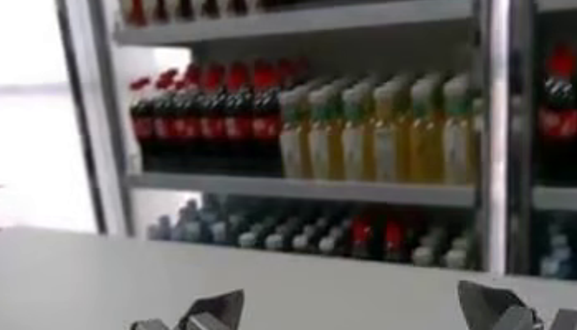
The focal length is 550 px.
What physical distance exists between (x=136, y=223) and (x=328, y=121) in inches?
57.50

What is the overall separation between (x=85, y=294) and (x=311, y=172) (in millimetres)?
684

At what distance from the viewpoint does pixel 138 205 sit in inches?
93.23

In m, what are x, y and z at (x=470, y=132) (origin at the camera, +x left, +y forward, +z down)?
(-0.353, 1.036, -0.062)

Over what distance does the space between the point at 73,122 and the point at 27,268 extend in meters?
1.87

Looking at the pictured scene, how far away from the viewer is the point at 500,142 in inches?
34.77

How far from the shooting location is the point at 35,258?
2.387ft

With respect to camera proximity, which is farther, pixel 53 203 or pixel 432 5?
pixel 53 203

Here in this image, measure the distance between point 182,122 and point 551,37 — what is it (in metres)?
0.87

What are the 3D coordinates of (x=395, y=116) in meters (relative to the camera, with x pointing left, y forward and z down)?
(-0.222, 1.115, -0.100)

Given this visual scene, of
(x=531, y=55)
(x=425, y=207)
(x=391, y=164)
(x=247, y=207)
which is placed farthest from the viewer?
(x=247, y=207)

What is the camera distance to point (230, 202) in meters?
1.53

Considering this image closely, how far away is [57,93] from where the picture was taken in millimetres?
2451

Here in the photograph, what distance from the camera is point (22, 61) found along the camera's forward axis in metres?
2.50

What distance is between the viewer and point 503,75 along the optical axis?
871 mm

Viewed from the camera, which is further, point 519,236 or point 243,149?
point 243,149

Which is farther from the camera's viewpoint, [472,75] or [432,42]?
[432,42]

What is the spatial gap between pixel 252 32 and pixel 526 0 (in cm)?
56.3

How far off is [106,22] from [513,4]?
5.793 feet

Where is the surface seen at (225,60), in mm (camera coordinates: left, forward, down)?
(179, 1634, -305)

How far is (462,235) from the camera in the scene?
1.20 m

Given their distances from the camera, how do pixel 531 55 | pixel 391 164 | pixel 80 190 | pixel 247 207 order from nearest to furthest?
1. pixel 531 55
2. pixel 391 164
3. pixel 247 207
4. pixel 80 190

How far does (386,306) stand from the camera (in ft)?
1.64
